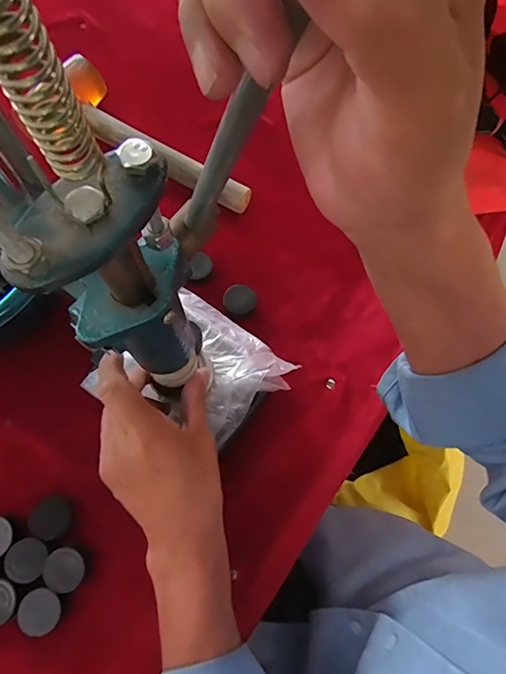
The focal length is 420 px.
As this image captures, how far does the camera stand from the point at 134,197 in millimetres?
163

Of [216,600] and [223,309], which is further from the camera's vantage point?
[223,309]

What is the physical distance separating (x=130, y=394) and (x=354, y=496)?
550 mm

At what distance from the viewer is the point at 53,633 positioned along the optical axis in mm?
332

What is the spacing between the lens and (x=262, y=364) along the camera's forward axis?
0.385 meters

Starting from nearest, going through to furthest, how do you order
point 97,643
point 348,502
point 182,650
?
point 182,650
point 97,643
point 348,502

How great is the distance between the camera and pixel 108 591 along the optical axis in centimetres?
35.3

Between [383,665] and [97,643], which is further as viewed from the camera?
[97,643]

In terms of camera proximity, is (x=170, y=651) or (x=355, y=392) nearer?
(x=170, y=651)

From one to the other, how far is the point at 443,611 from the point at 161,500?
0.209 meters

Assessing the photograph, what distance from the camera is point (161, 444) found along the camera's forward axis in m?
0.272

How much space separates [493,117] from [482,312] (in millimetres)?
402

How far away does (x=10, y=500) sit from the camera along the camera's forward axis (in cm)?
36.3

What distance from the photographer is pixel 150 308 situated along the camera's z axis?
0.704 ft

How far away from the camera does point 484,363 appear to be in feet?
0.735

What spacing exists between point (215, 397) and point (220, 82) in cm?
27.4

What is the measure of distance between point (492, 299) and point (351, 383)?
22.1cm

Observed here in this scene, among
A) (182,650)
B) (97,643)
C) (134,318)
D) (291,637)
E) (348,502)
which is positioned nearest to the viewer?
(134,318)

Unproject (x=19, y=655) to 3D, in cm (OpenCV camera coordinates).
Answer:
(-18.0, 24.6, 32.8)

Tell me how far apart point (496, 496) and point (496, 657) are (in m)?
0.094

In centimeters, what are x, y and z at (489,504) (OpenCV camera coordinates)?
(16.8, 11.9, 30.0)

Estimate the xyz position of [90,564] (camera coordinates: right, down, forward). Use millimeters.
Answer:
(-136, 191, 355)

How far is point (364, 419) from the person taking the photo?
0.394 meters
